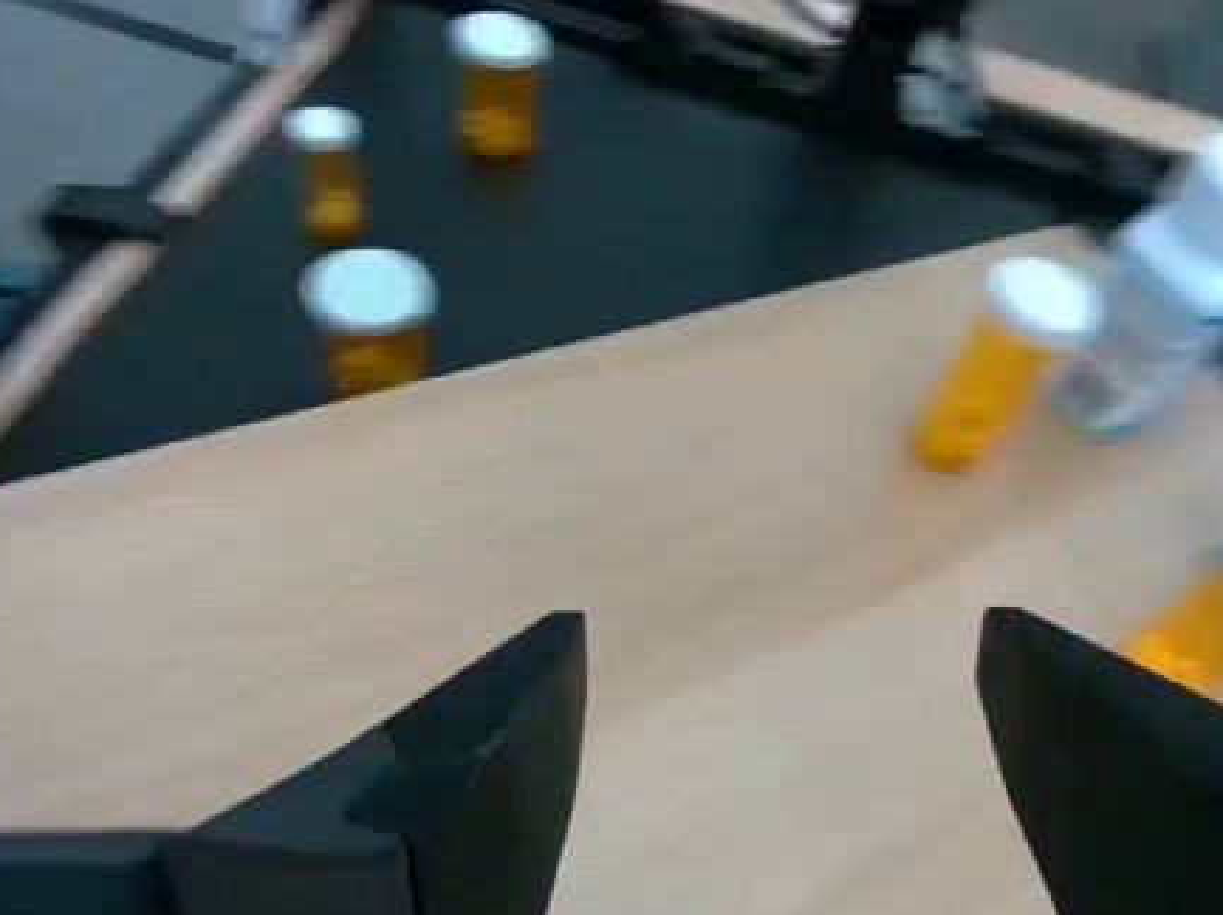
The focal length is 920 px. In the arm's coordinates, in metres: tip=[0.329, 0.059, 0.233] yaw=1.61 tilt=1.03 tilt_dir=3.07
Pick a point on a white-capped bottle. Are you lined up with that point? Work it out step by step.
White-capped bottle: pixel (1218, 247)
Where the gripper would land if it went straight down: (661, 864)
Offset right in the picture ≈ 0.133 m
Offset up in the picture ≈ 0.140 m
Picture right, in the arm's axes = (cos(yaw), sin(yaw)) = (cos(1.61), sin(1.61)) = (-0.039, 0.999)
Picture up, in the arm's axes = (-sin(yaw), cos(yaw)) = (-0.999, -0.039)
Move = offset right × picture right + offset up × picture up = 0.133 × (-0.039, 0.999) + 0.140 × (-0.999, -0.039) = (-0.145, 0.127) m
New position = tip + move = (0.329, 0.059) + (-0.145, 0.127) = (0.184, 0.186) m
Distance to move = √((-0.145)² + 0.127²) = 0.193 m
Lined up (within 0.02 m)? 0.193 ≥ 0.02, so no
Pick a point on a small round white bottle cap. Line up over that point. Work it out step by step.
Small round white bottle cap: pixel (365, 286)
Where the gripper would land if it went straight down: (661, 864)
Offset right in the picture ≈ -0.116 m
Offset up in the picture ≈ 0.239 m
Picture right, in the arm's axes = (cos(yaw), sin(yaw)) = (cos(1.61), sin(1.61)) = (-0.039, 0.999)
Picture up, in the arm's axes = (-sin(yaw), cos(yaw)) = (-0.999, -0.039)
Move = offset right × picture right + offset up × picture up = -0.116 × (-0.039, 0.999) + 0.239 × (-0.999, -0.039) = (-0.234, -0.125) m
New position = tip + move = (0.329, 0.059) + (-0.234, -0.125) = (0.095, -0.066) m
Distance to move = √((-0.234)² + (-0.125)²) = 0.265 m
Lined up before moving (within 0.02 m)? 0.265 ≥ 0.02, so no
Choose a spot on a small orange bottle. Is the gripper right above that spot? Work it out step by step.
Small orange bottle: pixel (1043, 312)
Where the gripper would land if it went straight down: (661, 864)
Offset right in the picture ≈ 0.080 m
Offset up in the picture ≈ 0.113 m
Picture right, in the arm's axes = (cos(yaw), sin(yaw)) = (cos(1.61), sin(1.61)) = (-0.039, 0.999)
Picture up, in the arm's axes = (-sin(yaw), cos(yaw)) = (-0.999, -0.039)
Move = offset right × picture right + offset up × picture up = 0.080 × (-0.039, 0.999) + 0.113 × (-0.999, -0.039) = (-0.116, 0.076) m
New position = tip + move = (0.329, 0.059) + (-0.116, 0.076) = (0.213, 0.135) m
Distance to move = √((-0.116)² + 0.076²) = 0.139 m
Lined up (within 0.02 m)? 0.139 ≥ 0.02, so no
